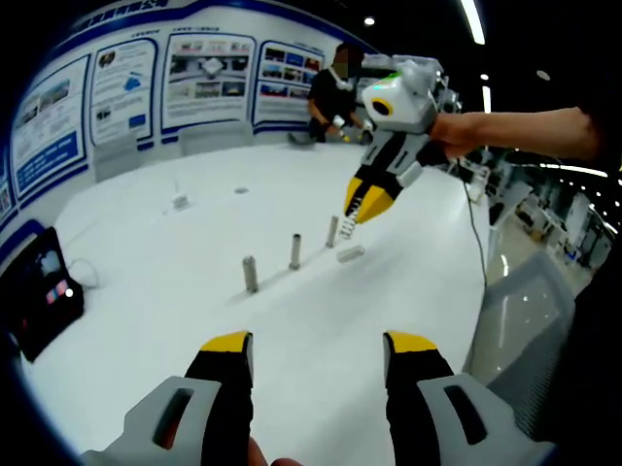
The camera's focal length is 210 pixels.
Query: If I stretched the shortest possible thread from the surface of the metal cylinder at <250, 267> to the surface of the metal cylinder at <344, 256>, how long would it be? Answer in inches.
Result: 5.5
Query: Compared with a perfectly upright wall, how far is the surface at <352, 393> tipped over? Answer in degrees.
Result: 90
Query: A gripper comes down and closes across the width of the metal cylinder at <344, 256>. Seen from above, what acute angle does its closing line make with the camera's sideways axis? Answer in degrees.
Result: 57
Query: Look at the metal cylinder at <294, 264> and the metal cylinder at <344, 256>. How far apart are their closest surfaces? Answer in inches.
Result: 2.6
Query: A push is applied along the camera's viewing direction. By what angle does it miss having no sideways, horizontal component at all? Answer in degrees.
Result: 57
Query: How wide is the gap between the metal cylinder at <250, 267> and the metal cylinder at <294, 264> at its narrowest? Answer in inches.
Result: 2.4
